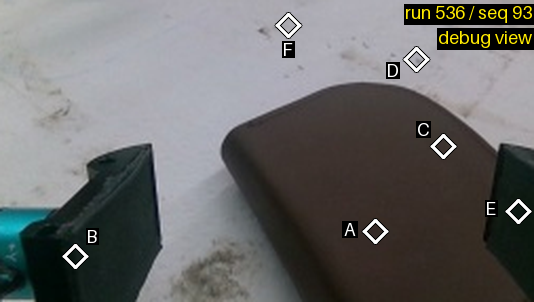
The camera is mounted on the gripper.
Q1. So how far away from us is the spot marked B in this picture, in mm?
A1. About 67 millimetres

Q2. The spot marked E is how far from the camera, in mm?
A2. About 91 millimetres

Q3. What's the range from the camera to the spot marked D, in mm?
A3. About 251 millimetres

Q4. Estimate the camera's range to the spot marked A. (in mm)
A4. About 140 millimetres

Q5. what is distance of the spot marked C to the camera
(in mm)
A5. About 166 millimetres

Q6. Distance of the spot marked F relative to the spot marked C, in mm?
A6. About 138 millimetres

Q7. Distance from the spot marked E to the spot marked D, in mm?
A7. About 175 millimetres

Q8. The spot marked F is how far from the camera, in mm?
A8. About 272 millimetres

